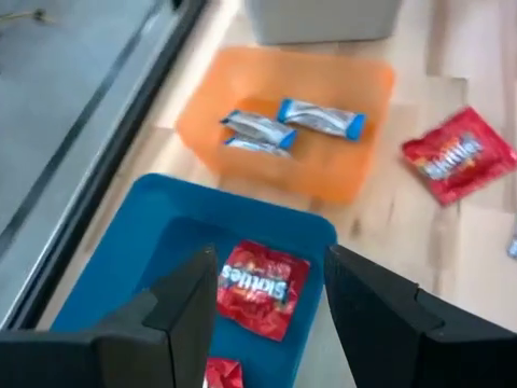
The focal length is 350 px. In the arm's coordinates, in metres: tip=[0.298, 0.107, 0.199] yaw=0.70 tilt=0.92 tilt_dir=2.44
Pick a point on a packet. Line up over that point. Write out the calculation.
Packet: at (262, 279)
Spot straight below the gripper: (309, 352)
Error right in the image ≈ -0.034 m
Error up in the image ≈ 0.057 m
Image right, in the arm's axes = (cos(yaw), sin(yaw)) = (cos(0.70), sin(0.70)) = (0.765, 0.644)
Image up, in the arm's axes = (-sin(yaw), cos(yaw)) = (-0.644, 0.765)
Move = error right × image right + error up × image up = -0.034 × (0.765, 0.644) + 0.057 × (-0.644, 0.765) = (-0.063, 0.022) m
Goal = tip + move = (0.298, 0.107) + (-0.063, 0.022) = (0.235, 0.129) m
Distance to move = √((-0.063)² + 0.022²) = 0.067 m
Lined up already (within 0.02 m)? 0.067 ≥ 0.02, so no
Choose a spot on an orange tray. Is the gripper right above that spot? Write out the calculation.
Orange tray: at (254, 75)
Spot straight below the gripper: (309, 352)
Error right in the image ≈ -0.030 m
Error up in the image ≈ 0.284 m
Image right, in the arm's axes = (cos(yaw), sin(yaw)) = (cos(0.70), sin(0.70)) = (0.765, 0.644)
Image up, in the arm's axes = (-sin(yaw), cos(yaw)) = (-0.644, 0.765)
Move = error right × image right + error up × image up = -0.030 × (0.765, 0.644) + 0.284 × (-0.644, 0.765) = (-0.206, 0.198) m
Goal = tip + move = (0.298, 0.107) + (-0.206, 0.198) = (0.092, 0.305) m
Distance to move = √((-0.206)² + 0.198²) = 0.286 m
Lined up (within 0.02 m)? 0.286 ≥ 0.02, so no
